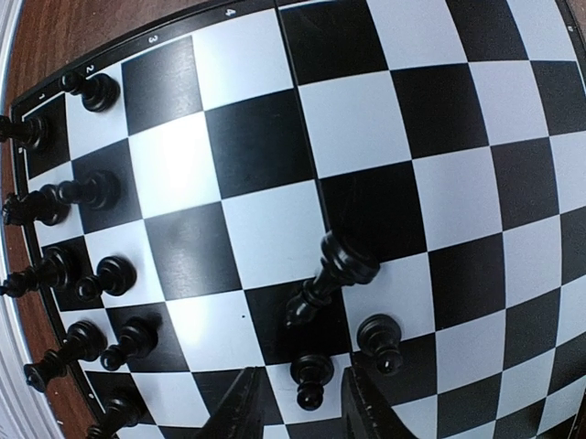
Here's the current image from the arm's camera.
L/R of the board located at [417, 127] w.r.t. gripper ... Right
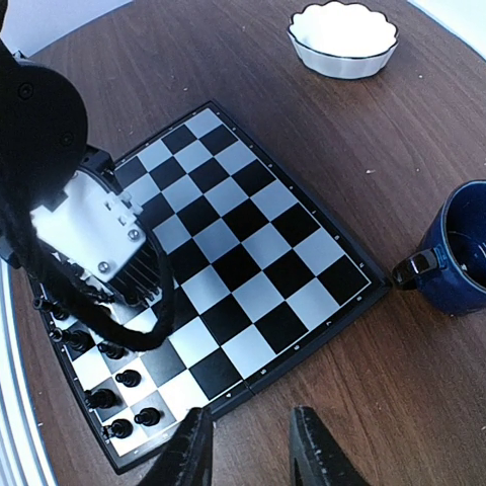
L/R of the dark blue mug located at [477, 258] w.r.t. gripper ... Right
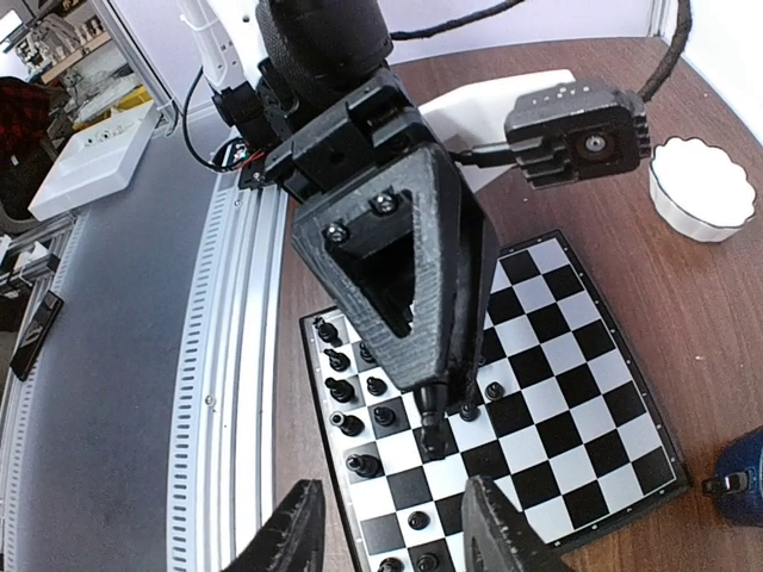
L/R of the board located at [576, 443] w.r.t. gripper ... Right
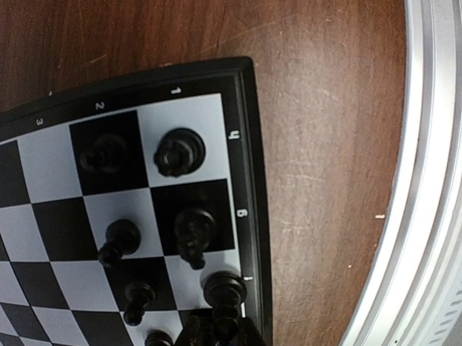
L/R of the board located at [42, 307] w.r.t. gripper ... Left
